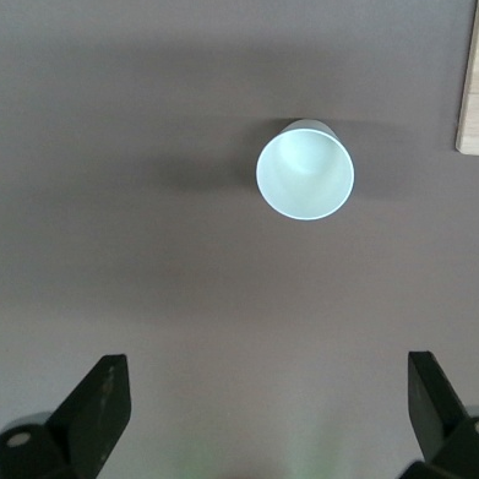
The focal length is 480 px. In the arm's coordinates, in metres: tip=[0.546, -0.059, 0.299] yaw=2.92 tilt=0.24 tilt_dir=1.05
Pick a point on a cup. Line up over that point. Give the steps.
Cup: pixel (305, 167)
Going straight down, the gripper lands at: (305, 146)
Offset right in the image ≈ 0.000 m
Offset up in the image ≈ -0.019 m
Image right, in the arm's axes = (cos(yaw), sin(yaw)) = (cos(2.92), sin(2.92)) = (-0.976, 0.220)
Image up, in the arm's axes = (-sin(yaw), cos(yaw)) = (-0.220, -0.976)
Move = offset right × image right + offset up × image up = 0.000 × (-0.976, 0.220) + (-0.019) × (-0.220, -0.976) = (0.004, 0.019) m
New position = tip + move = (0.546, -0.059) + (0.004, 0.019) = (0.550, -0.040) m
Length of the move = √(0.004² + 0.019²) = 0.019 m
Already lined up (within 0.02 m)? 0.019 < 0.02, so yes
